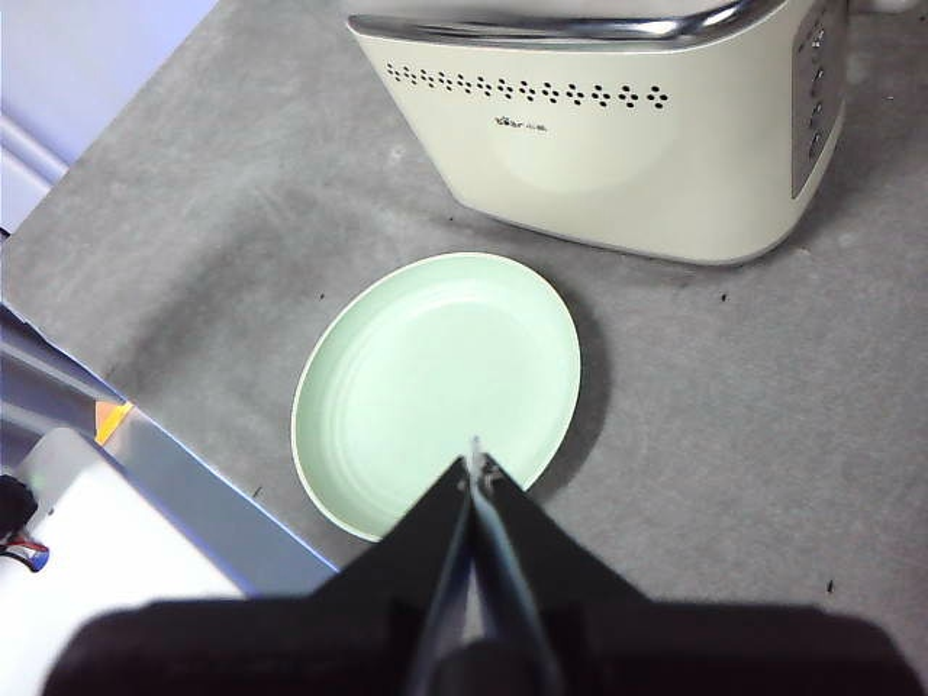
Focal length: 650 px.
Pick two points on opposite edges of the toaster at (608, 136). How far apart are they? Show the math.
True span ≈ 24.2 cm
Edges: (422, 143), (840, 128)
Span in pixels = √((840 - 422)² + (143 - 128)²) = 418 px
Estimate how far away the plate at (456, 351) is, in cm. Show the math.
True span ≈ 19.6 cm
Edges: (291, 437), (576, 337)
Span in pixels = √((576 - 291)² + (437 - 337)²) = 302 px
Distance = focal length · true span / span in pixels = 650 · 19.6 / 302 = 42.2 cm
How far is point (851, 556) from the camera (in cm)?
30.1
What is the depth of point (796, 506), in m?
0.319
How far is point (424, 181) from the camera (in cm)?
53.3
